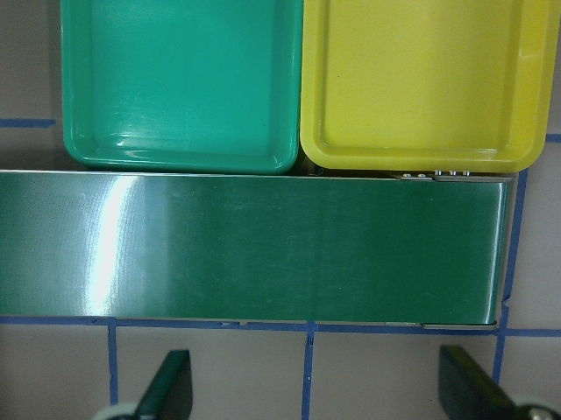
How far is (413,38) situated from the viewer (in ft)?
1.461

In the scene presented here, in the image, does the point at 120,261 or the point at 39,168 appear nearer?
the point at 120,261

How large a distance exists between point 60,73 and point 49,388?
0.391 meters

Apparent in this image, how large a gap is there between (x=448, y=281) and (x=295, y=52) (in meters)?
0.285

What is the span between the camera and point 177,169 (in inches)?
17.63

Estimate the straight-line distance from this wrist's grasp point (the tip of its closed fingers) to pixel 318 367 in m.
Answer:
0.382

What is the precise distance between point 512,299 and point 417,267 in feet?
0.573

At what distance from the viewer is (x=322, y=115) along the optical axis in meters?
0.456

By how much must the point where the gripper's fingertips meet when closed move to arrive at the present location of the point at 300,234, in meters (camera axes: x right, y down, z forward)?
(0.006, -0.033, 0.251)

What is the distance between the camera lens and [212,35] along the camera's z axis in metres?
0.444

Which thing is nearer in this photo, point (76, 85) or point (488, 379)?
point (488, 379)

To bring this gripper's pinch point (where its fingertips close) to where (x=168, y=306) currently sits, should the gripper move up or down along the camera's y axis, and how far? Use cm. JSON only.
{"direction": "down", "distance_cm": 4.3}

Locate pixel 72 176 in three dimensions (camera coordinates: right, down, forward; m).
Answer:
(-0.206, -0.033, 0.400)

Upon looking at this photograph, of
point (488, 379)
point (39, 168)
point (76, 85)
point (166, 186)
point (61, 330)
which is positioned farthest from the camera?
point (61, 330)

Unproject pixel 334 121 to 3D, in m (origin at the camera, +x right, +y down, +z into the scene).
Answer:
(0.059, -0.100, 0.459)

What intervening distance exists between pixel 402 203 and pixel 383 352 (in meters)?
0.212

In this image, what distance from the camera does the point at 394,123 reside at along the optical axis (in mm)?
461

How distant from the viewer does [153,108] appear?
0.456m

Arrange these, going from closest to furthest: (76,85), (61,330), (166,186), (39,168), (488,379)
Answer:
(488,379) < (166,186) < (76,85) < (39,168) < (61,330)

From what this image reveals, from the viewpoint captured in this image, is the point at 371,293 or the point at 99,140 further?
the point at 99,140

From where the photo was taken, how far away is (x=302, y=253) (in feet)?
1.361

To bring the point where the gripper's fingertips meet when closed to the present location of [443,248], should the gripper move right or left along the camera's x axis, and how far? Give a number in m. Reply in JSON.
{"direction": "right", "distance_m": 0.151}

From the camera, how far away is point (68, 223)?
40.9 centimetres

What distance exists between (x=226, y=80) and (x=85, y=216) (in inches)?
8.13

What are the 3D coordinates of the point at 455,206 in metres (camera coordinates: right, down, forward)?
(0.172, -0.004, 0.406)

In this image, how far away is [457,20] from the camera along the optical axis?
17.43 inches

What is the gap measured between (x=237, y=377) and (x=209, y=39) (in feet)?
1.329
